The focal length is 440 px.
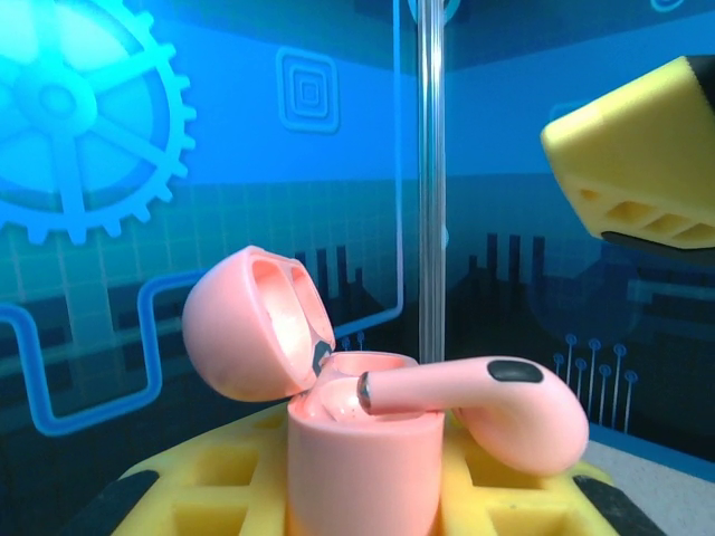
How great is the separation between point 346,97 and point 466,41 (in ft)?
0.845

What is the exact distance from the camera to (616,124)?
0.367ft

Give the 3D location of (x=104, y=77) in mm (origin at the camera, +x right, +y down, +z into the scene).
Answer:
(-273, -205, 464)

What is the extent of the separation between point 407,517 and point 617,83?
2.436 feet

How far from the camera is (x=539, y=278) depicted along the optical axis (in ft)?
2.450

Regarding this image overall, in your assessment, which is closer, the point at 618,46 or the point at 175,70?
the point at 175,70

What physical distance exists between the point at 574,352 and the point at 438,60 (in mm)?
571

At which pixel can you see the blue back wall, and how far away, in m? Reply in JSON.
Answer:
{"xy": [280, 168], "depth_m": 0.632}

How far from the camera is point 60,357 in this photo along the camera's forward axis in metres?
0.459

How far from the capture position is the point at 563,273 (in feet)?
2.351

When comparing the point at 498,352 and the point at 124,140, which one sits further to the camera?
the point at 498,352

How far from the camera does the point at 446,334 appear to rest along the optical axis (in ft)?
2.963

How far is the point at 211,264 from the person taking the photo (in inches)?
22.53

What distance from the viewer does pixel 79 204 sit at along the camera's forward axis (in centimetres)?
45.9

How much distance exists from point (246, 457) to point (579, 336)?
2.481 ft

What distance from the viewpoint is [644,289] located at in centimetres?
63.7

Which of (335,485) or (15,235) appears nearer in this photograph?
(335,485)

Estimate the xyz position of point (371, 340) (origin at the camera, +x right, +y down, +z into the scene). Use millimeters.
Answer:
(26, 134, 807)
